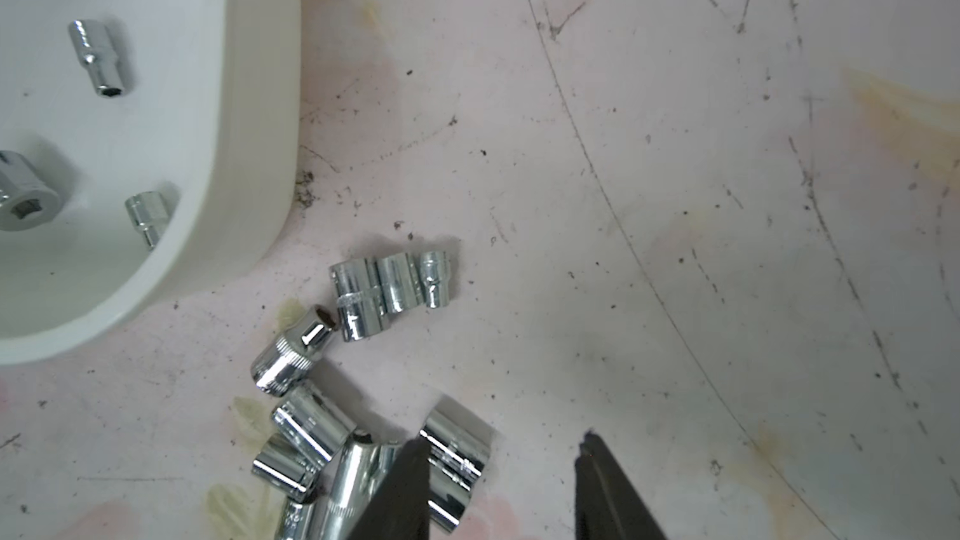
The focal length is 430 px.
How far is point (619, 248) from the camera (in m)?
0.16
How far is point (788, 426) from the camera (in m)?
0.15
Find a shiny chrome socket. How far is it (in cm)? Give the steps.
Pixel: (285, 361)
Endpoints: (278, 335), (311, 368)
Size in the image = sqrt((311 - 278)**2 + (368 - 335)**2) = 47 px
True size ~ 1.5 cm
Distance = focal length * true size / size in the image = 430 * 1.5 / 47 = 13.7 cm
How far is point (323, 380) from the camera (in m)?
0.16
